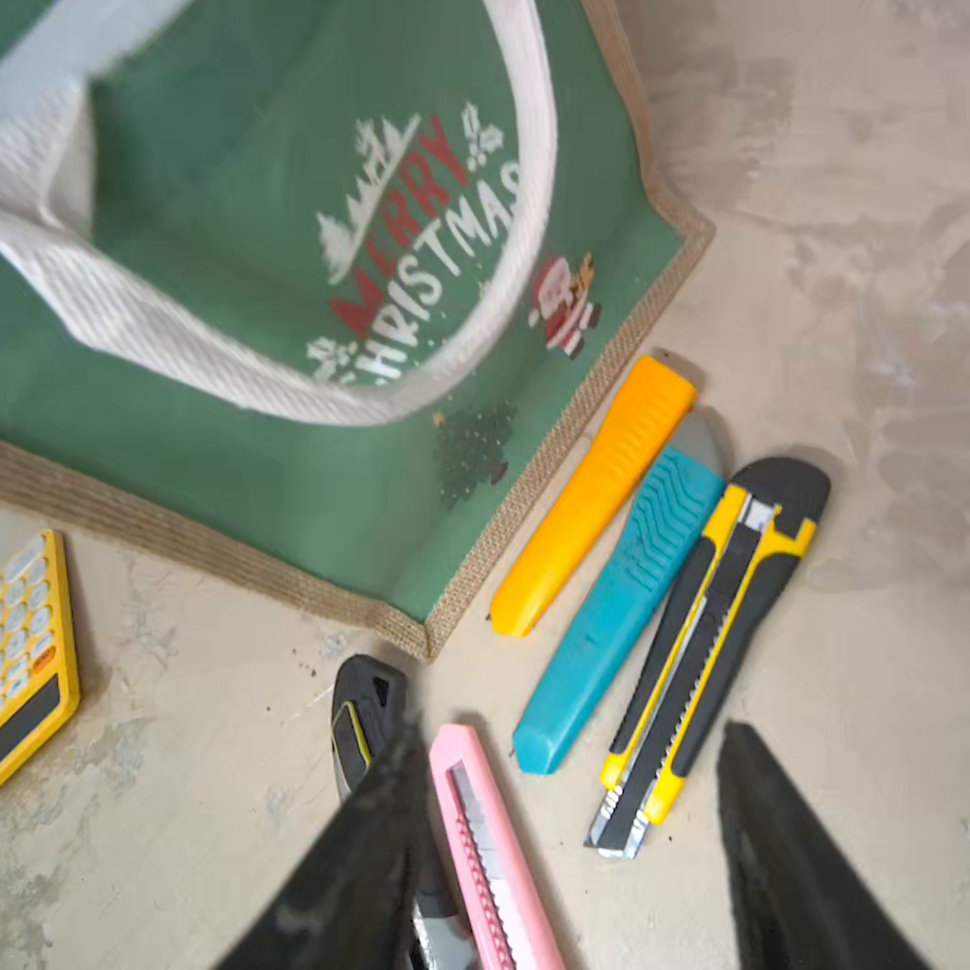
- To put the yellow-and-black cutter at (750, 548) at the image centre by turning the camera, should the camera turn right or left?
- Right.
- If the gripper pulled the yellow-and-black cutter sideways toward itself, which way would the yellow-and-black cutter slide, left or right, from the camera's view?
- Left.
